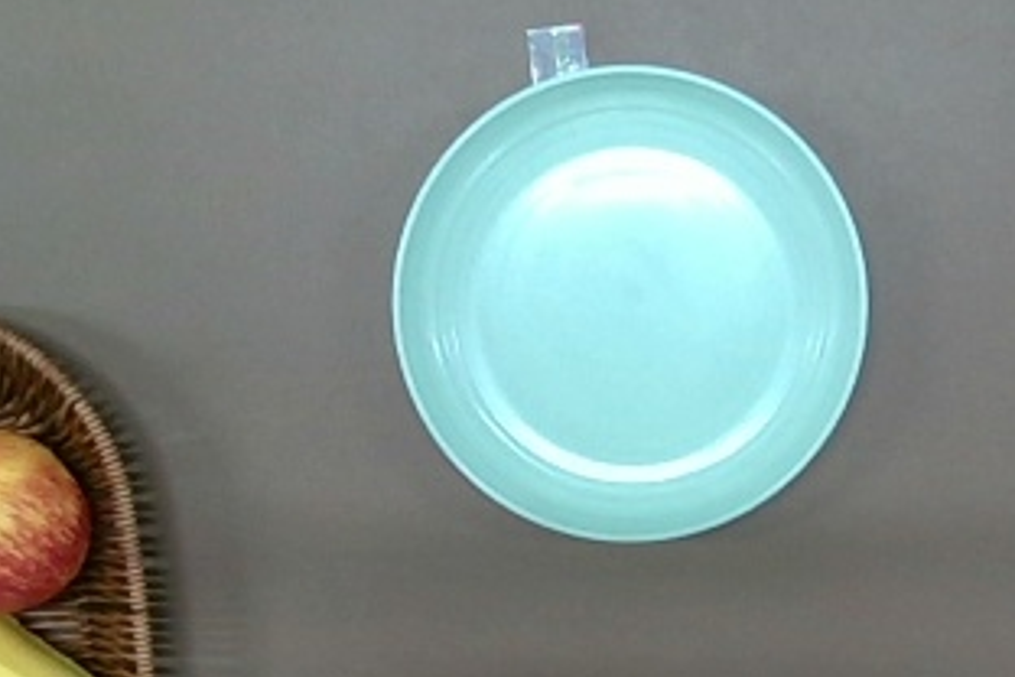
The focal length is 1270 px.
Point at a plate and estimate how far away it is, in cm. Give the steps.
Position in the image: (632, 271)
Endpoints: (631, 66), (631, 541)
Apparent size = 541 - 66 = 475 px
Actual size ~ 19.8 cm
Depth = focal length * actual size / apparent size = 1270 * 19.8 / 475 = 52.9 cm
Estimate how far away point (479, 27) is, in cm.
53.4
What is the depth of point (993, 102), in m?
0.535
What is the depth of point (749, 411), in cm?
54.8
